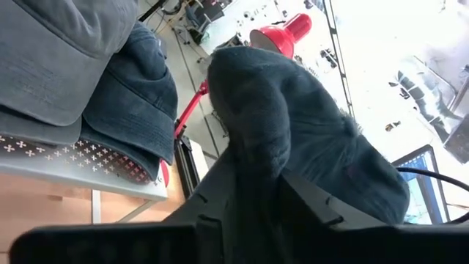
Judging by the camera image, is 'the gripper is not to the left of the brim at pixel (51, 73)' true or false?
Options: true | false
true
If the brim were removed, would the number of items to the right of the gripper, from the camera's view, go down?
Options: yes | no
no
